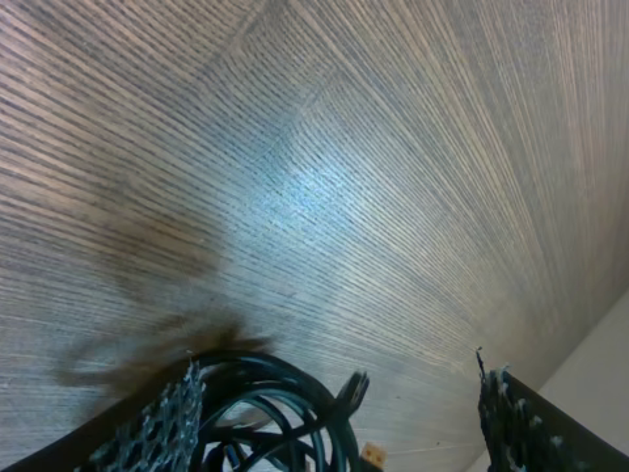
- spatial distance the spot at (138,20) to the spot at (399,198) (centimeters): 14.6
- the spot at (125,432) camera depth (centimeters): 6.6
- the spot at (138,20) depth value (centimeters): 11.8
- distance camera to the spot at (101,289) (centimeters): 15.7
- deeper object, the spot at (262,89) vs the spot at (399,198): spot at (399,198)
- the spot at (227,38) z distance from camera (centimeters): 13.3
